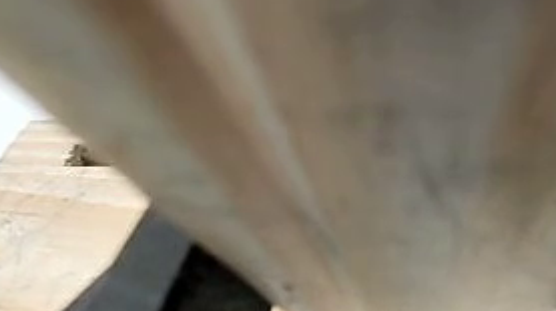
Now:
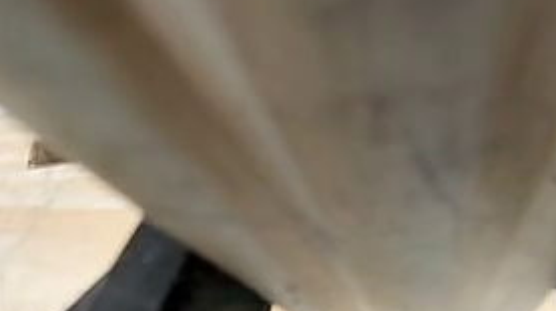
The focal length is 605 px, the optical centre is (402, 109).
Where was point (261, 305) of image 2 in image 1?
on the gripper
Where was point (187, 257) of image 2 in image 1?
on the gripper
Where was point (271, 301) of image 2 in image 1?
on the gripper
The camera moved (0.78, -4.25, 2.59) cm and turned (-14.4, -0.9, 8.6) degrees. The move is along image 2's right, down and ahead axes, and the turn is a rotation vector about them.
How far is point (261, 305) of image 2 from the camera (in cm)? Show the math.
Match in image 1: it moves with the camera, so can't triangulate
Depth by eye ~ 7.9 cm
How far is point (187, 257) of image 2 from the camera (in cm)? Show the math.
Match in image 1: it moves with the camera, so can't triangulate
Depth by eye ~ 6.6 cm
